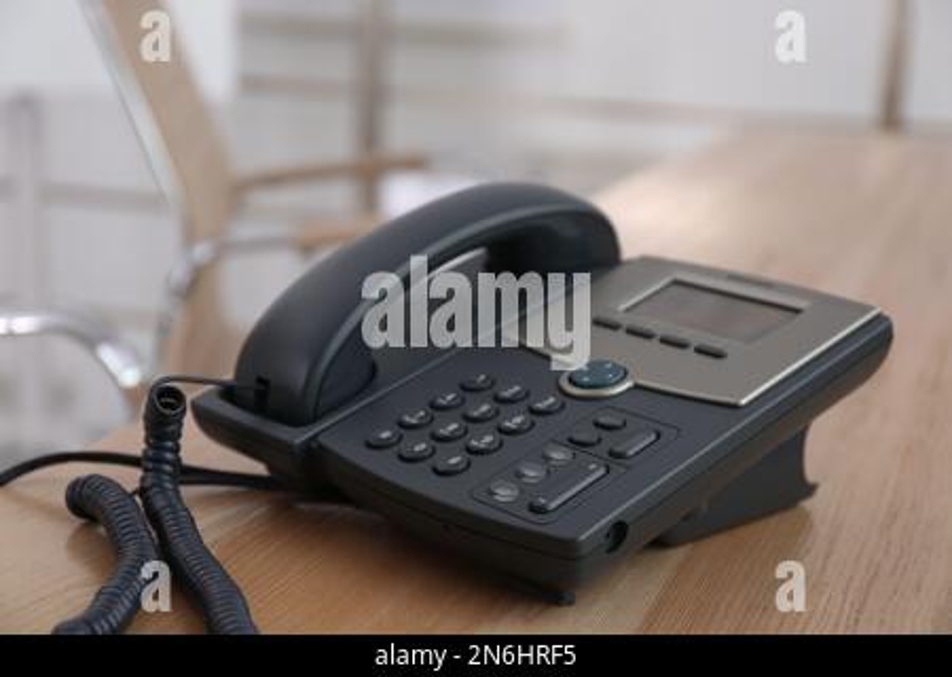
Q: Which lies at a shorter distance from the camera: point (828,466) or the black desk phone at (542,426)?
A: the black desk phone at (542,426)
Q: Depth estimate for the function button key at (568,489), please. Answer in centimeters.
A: roughly 66.0 centimeters
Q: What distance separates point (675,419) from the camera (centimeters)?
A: roughly 69.6 centimeters
